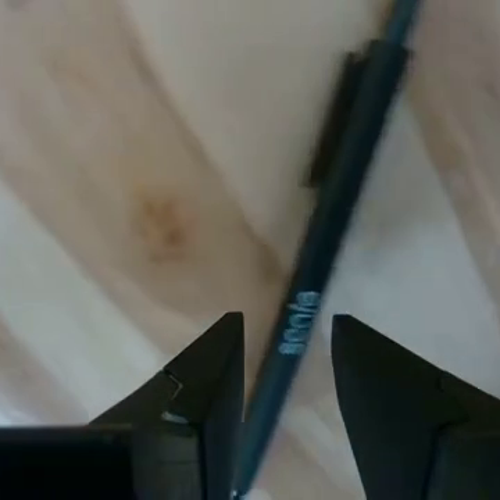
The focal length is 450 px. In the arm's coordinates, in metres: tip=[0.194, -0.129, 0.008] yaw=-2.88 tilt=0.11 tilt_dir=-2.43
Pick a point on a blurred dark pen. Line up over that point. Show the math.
Blurred dark pen: at (321, 271)
Where the gripper would land: (285, 320)
Error right in the image ~ 0.009 m
Error up in the image ~ 0.013 m
Image right, in the arm's axes = (cos(yaw), sin(yaw)) = (cos(-2.88), sin(-2.88)) = (-0.966, -0.259)
Image up, in the arm's axes = (-sin(yaw), cos(yaw)) = (0.259, -0.966)
Move = error right * image right + error up * image up = 0.009 * (-0.966, -0.259) + 0.013 * (0.259, -0.966) = (-0.005, -0.015) m
New position = tip + move = (0.194, -0.129) + (-0.005, -0.015) = (0.189, -0.144) m
Length of the move = sqrt((-0.005)**2 + (-0.015)**2) = 0.016 m
Lined up before the move (within 0.02 m)? 0.016 < 0.02, so yes
